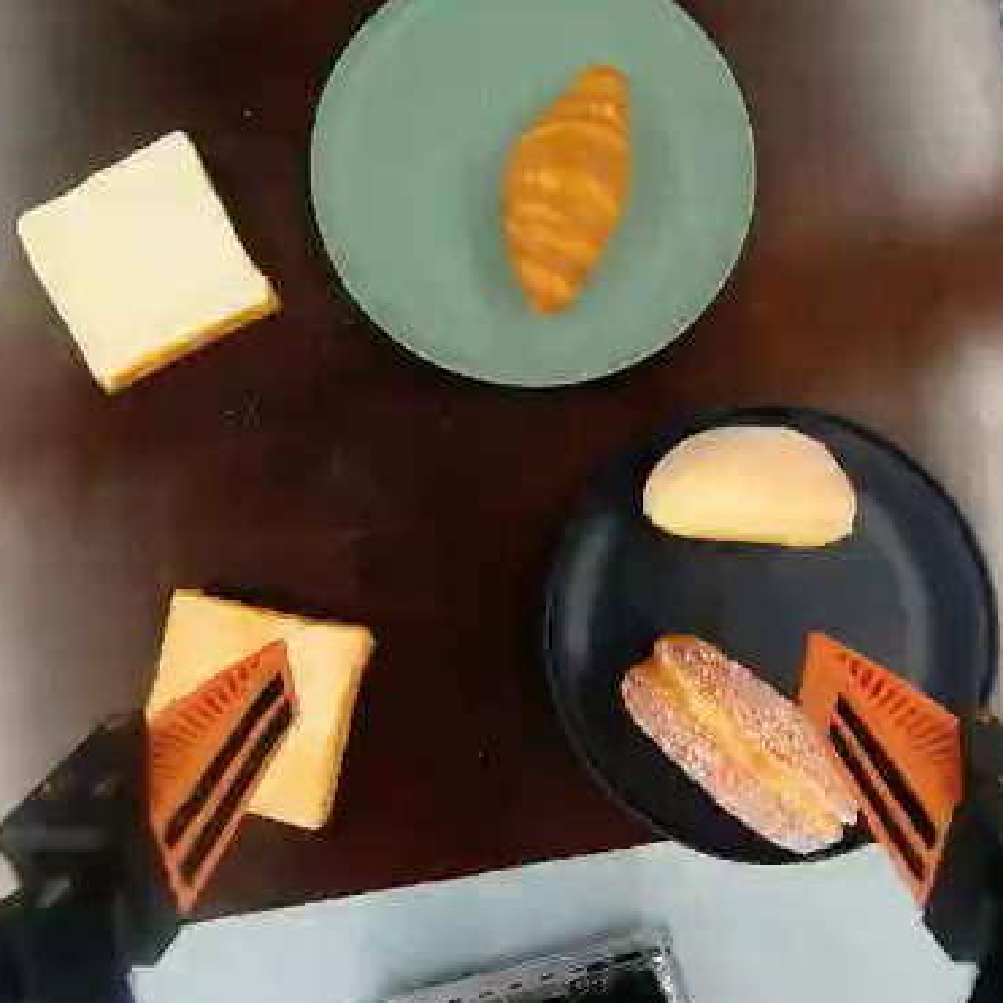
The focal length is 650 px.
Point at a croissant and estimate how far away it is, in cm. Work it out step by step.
Position in the image: (566, 179)
Edge pixels: (566, 90), (566, 306)
Span in pixels = 306 - 90 = 216 px
True span: about 11.7 cm
Distance from the camera = focal length * true span / span in pixels = 650 * 11.7 / 216 = 35.2 cm
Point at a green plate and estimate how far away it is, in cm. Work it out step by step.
Position in the image: (471, 52)
Edge pixels: (312, 170), (752, 170)
Span in pixels = 752 - 312 = 440 px
True span: about 25.7 cm
Distance from the camera = focal length * true span / span in pixels = 650 * 25.7 / 440 = 38.0 cm
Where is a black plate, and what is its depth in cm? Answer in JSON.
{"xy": [896, 590], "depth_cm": 38.2}
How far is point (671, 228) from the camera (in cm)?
38.4
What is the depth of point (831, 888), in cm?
111.0
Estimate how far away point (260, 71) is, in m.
0.39
